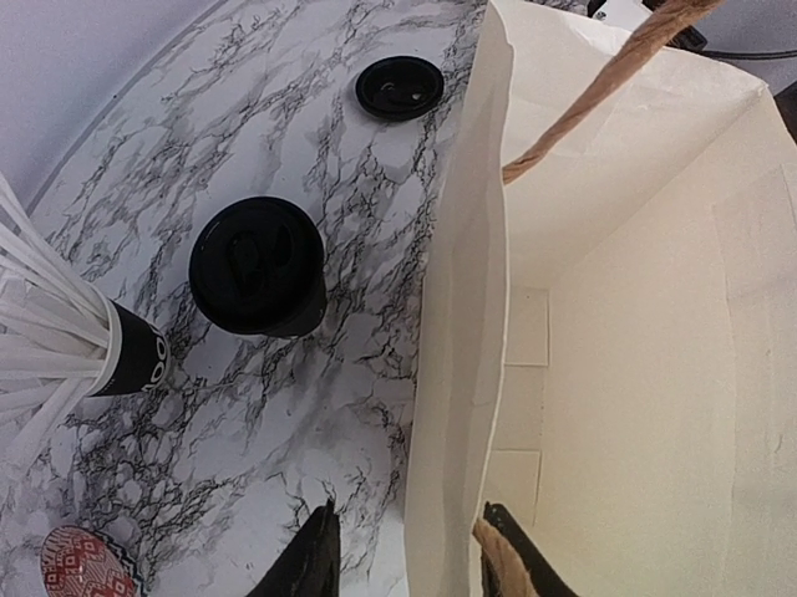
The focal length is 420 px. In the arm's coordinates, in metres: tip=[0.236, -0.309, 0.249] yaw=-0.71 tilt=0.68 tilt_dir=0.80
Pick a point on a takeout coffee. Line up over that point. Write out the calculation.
Takeout coffee: pixel (268, 282)
Spot straight below the gripper: (397, 448)
Offset right in the image ≈ -0.074 m
Offset up in the image ≈ 0.100 m
Image right, in the arm's axes = (cos(yaw), sin(yaw)) = (cos(-0.71), sin(-0.71)) = (0.758, -0.652)
Image up, in the arm's axes = (-sin(yaw), cos(yaw)) = (0.652, 0.758)
Move = offset right × image right + offset up × image up = -0.074 × (0.758, -0.652) + 0.100 × (0.652, 0.758) = (0.009, 0.124) m
Target = tip + move = (0.236, -0.309) + (0.009, 0.124) = (0.245, -0.185) m
Distance to move = √(0.009² + 0.124²) = 0.124 m
Already lined up (within 0.02 m)? 0.124 ≥ 0.02, so no
